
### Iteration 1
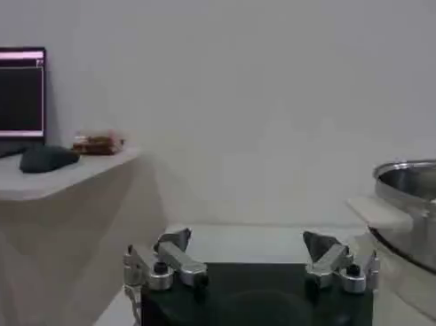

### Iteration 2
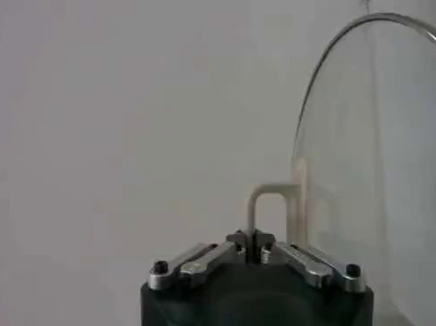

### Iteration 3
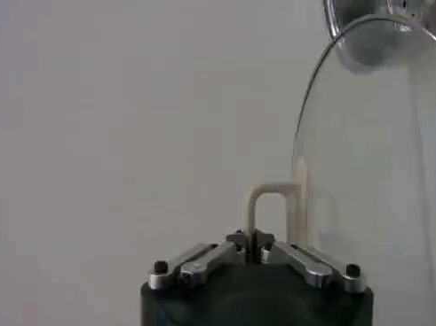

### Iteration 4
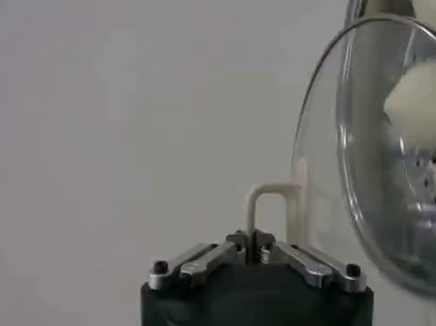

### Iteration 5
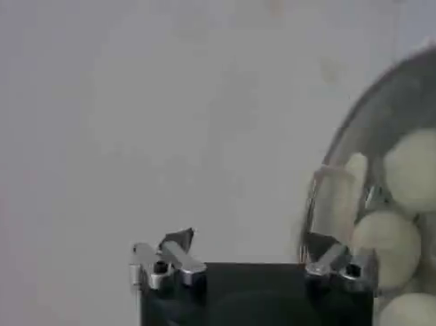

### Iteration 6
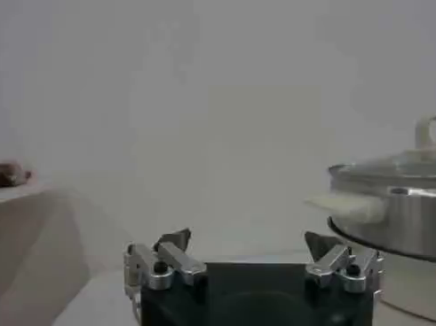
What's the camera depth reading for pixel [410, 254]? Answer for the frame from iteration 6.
Maybe 25.7 cm.
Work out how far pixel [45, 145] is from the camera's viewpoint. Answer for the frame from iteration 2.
About 58.7 cm.
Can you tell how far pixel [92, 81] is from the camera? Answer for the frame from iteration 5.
The camera is 57.9 cm from pixel [92, 81].
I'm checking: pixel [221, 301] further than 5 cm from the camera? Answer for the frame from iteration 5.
yes
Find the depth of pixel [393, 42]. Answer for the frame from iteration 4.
Approximately 28.9 cm.
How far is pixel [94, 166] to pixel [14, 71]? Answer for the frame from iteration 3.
It comes to 24.2 cm.
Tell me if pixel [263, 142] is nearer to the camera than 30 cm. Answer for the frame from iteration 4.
no
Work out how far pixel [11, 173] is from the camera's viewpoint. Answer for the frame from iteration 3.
I'd estimate 58.1 cm.
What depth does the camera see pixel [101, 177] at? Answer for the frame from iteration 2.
Roughly 57.5 cm.
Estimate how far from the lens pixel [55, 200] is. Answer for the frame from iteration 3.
Estimated at 57.3 cm.
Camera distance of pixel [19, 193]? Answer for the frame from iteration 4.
It's about 57.6 cm away.
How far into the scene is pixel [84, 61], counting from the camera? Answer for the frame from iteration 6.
The camera is 64.7 cm from pixel [84, 61].
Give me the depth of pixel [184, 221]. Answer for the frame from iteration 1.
Close to 79.6 cm.
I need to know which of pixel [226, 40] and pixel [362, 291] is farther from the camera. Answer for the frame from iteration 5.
Pixel [226, 40] is deeper.
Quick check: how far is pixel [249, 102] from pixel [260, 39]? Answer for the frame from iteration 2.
Looks like 12.1 cm.
